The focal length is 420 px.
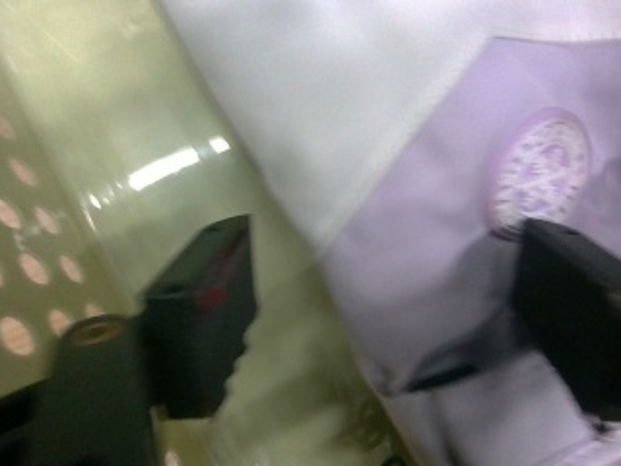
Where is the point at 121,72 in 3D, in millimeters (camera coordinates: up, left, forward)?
(52, 62, 143)

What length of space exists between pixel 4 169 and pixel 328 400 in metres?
0.112

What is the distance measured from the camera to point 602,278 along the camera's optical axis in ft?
0.199

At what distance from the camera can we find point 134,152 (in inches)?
5.53

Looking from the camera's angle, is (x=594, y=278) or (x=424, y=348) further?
(x=424, y=348)

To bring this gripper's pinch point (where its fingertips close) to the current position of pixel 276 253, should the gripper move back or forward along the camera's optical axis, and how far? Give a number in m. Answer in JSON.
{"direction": "forward", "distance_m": 0.027}

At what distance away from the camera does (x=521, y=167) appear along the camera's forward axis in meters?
0.078

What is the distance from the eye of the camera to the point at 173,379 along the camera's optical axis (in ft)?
0.237

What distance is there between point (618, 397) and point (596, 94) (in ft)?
0.206

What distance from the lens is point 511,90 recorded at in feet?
0.260

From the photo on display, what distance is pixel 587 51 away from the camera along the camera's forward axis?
0.085 m

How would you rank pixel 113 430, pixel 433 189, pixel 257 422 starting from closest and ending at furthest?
pixel 113 430 → pixel 433 189 → pixel 257 422

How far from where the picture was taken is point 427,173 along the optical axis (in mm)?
80

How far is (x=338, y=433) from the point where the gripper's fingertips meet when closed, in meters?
0.060

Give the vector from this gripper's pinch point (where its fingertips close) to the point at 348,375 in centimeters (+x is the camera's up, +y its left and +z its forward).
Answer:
(-3.8, 0.7, 2.3)

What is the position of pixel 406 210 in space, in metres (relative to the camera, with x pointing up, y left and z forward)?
(0.004, -0.019, 0.080)

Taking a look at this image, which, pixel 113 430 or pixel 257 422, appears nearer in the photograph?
pixel 113 430

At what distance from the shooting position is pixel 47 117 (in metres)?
0.140

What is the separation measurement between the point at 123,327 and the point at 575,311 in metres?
0.074

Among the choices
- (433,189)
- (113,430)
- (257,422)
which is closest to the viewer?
(113,430)

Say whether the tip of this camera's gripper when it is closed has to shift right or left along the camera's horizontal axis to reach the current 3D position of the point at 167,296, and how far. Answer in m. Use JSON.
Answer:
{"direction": "left", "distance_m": 0.043}

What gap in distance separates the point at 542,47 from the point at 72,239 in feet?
0.431

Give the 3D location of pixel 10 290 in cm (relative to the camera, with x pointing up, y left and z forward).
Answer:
(-1.2, 6.4, 9.6)

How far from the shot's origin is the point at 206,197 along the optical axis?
0.459 ft

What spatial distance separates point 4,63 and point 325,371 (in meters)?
0.141
